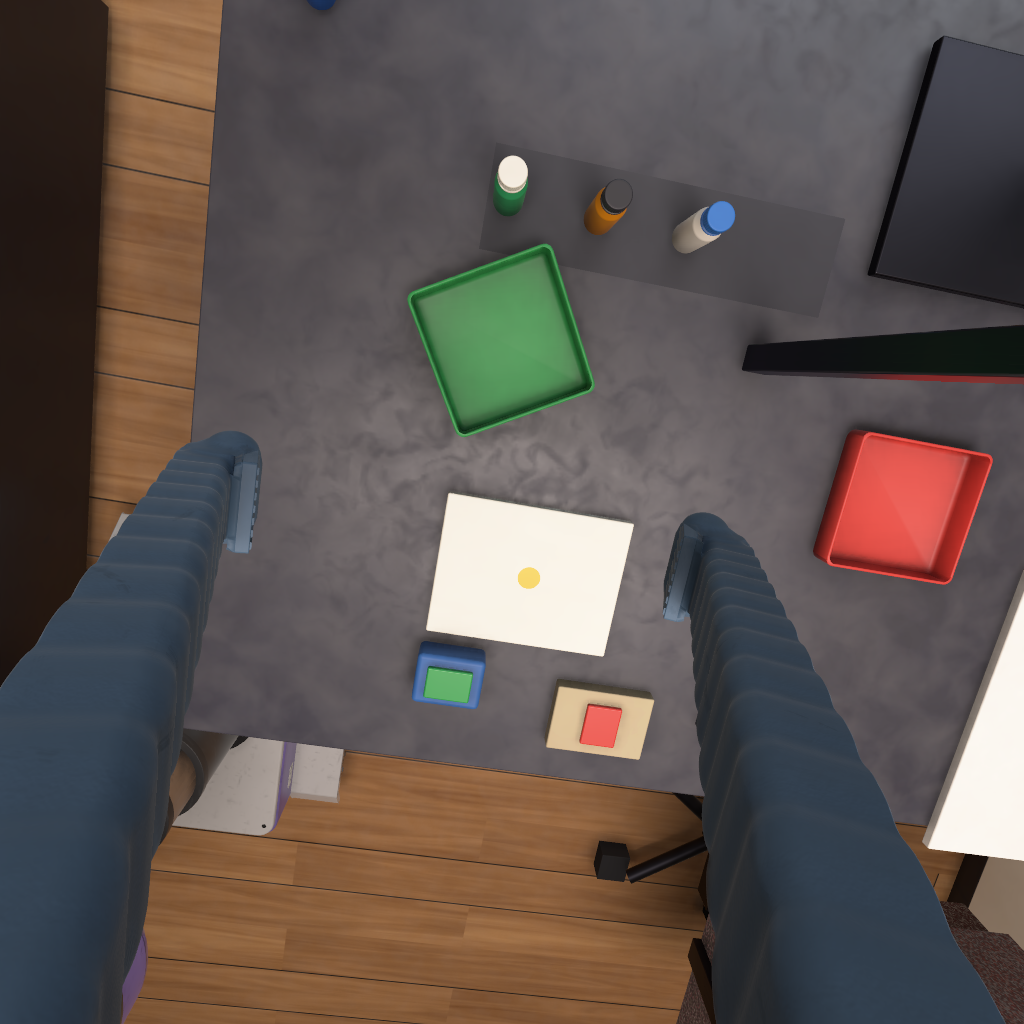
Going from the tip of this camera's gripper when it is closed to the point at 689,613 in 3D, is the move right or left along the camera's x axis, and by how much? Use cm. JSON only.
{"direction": "right", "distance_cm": 9.4}

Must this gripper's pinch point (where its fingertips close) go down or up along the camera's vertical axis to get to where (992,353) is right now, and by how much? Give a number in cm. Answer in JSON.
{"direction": "up", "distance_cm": 8.0}

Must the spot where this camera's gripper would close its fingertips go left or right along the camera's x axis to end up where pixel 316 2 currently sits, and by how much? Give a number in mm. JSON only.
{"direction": "left", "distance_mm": 134}

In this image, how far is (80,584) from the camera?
12.3 centimetres

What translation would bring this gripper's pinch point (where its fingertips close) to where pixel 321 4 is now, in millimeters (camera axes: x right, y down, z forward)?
(-130, -404, 200)

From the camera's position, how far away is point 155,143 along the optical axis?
1.20 meters

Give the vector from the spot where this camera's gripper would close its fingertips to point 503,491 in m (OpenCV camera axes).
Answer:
(0.011, -0.024, 0.306)

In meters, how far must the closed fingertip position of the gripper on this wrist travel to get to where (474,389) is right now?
0.30

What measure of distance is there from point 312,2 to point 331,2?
0.01 m

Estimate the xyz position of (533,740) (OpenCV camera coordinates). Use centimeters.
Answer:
(2.3, 24.0, 67.0)

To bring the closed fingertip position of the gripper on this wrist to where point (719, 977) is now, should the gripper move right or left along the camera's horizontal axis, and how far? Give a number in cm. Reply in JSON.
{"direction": "right", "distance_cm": 4.9}

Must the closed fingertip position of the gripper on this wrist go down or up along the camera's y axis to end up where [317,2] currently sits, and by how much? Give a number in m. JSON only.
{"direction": "up", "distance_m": 0.403}

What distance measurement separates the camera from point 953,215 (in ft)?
1.83

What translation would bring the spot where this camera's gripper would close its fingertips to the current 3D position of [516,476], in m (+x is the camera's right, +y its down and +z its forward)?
(0.024, -0.038, 0.303)

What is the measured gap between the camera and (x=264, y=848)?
5.097 ft

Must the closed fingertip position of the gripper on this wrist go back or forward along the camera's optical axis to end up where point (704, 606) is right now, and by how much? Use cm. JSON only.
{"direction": "back", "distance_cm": 8.3}

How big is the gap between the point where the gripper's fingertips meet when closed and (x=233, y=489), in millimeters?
105

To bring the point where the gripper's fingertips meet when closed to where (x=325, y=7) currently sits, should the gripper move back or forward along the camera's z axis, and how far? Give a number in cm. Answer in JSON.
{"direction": "forward", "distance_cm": 20.5}
